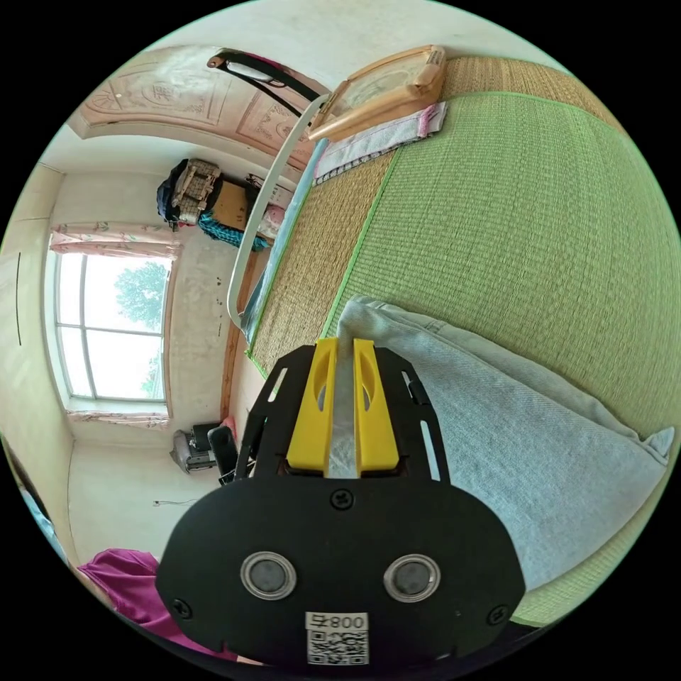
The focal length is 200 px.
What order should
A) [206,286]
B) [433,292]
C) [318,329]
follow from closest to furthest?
1. [433,292]
2. [318,329]
3. [206,286]

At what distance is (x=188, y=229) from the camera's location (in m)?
1.836

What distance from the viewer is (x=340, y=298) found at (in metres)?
0.375

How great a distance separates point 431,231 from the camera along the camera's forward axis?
0.254 m

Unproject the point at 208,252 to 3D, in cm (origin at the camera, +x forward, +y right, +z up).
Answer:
(215.7, -182.2, 128.0)

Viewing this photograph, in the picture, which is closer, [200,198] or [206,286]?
[200,198]

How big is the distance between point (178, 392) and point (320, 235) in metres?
3.774

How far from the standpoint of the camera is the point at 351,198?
0.381 m

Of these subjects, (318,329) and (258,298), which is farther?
(258,298)

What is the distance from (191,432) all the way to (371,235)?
441.7 cm

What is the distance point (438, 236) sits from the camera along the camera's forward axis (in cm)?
24.7

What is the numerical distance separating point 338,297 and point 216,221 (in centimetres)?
213.3

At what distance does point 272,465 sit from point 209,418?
429.1cm

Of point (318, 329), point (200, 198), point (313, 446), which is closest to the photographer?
point (313, 446)

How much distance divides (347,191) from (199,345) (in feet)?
10.494

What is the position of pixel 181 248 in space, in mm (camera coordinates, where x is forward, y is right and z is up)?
(1892, -2115, 1279)

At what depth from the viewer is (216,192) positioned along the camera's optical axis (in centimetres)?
135.0

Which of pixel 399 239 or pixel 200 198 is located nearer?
pixel 399 239

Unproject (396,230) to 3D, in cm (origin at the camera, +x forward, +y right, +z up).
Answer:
(29.6, 9.0, 19.6)

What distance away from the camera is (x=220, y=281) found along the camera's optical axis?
7.984 feet

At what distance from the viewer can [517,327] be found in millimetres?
172

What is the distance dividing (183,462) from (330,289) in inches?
171.82

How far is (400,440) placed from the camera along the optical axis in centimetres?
6.7
